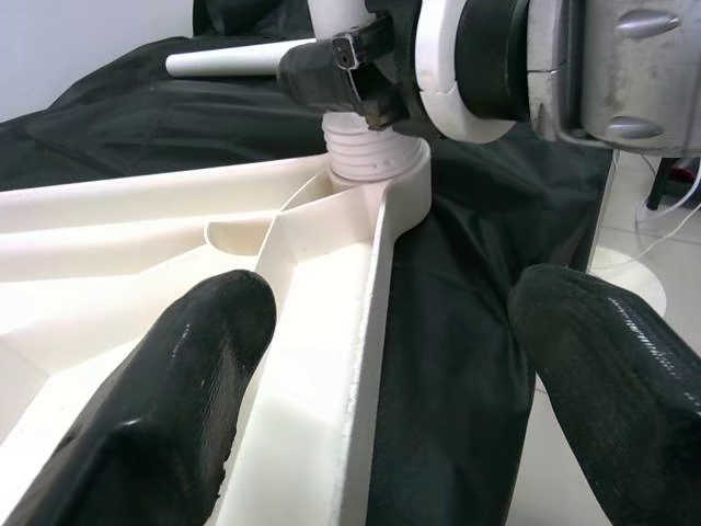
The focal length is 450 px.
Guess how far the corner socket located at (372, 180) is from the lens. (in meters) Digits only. 0.210
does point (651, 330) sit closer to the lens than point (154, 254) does yes
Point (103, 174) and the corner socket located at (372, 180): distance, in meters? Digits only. 0.234
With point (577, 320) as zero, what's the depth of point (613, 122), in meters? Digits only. 0.037
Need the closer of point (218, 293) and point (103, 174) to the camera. point (218, 293)
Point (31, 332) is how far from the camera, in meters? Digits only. 0.202
